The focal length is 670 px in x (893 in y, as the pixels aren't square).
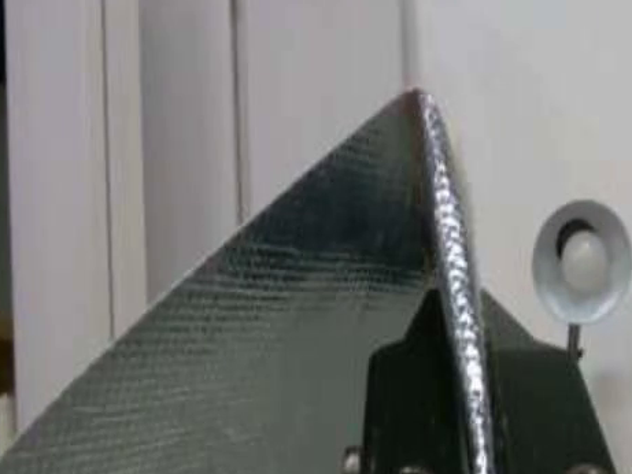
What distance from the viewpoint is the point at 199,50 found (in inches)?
57.91

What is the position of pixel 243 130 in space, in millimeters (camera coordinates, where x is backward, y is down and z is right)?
(-1453, -163, -148)

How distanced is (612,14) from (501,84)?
0.921ft

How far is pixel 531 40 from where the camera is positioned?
4.161 ft

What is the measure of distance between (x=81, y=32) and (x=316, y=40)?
20.19 inches

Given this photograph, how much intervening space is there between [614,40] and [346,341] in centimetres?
107.1

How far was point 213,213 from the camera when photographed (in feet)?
4.693

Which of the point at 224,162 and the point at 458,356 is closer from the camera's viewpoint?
the point at 458,356

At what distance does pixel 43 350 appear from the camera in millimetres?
1336

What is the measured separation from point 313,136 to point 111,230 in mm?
478

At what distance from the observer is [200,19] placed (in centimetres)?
147.9

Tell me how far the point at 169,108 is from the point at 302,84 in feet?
0.931

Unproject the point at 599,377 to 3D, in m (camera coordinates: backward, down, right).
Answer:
(-1.085, 0.182, 0.488)

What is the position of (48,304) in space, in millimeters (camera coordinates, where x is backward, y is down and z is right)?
(-1308, 100, -492)

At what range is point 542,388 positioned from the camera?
0.366ft

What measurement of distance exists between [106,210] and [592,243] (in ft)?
2.679

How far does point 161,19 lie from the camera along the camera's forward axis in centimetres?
146.7

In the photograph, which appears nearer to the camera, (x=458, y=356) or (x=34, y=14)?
(x=458, y=356)

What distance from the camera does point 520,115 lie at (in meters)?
1.285

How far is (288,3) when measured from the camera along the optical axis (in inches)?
59.67
